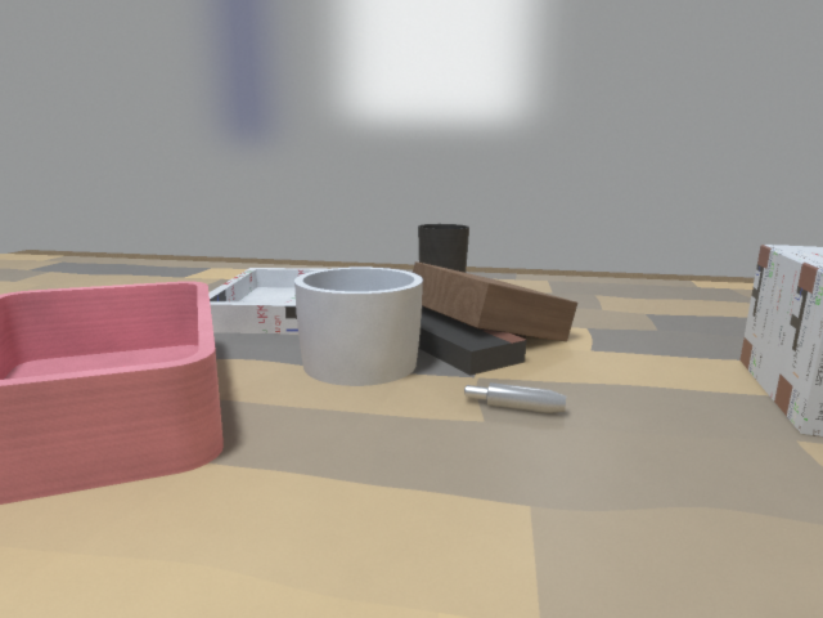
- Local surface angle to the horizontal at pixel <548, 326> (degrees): 90
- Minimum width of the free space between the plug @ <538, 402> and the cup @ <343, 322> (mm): 37
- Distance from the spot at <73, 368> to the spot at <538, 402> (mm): 225
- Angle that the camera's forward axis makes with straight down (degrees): 75
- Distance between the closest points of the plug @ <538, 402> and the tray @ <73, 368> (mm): 102
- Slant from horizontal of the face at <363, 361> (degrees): 85
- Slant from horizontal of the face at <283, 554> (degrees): 0
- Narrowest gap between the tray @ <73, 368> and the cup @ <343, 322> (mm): 40
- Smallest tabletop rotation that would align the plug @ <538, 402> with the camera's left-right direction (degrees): 17
